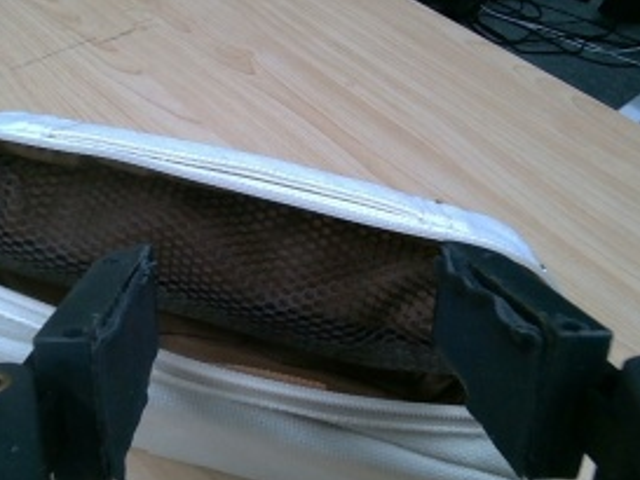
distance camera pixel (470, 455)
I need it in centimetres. The z-distance from the camera to pixel (470, 455) is 11.5 cm.
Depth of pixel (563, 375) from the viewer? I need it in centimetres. The z-distance from the camera to pixel (563, 375) is 7.3 cm.
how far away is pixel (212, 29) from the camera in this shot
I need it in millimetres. The distance between the lens and pixel (212, 29) is 376 mm.
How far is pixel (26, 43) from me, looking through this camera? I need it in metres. In this image, the depth of pixel (26, 43) is roughly 0.331 m.
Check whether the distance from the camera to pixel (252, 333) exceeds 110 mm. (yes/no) Yes
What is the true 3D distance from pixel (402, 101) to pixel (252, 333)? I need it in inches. As the crow flies, pixel (402, 101) to pixel (252, 333) is 9.1 in.
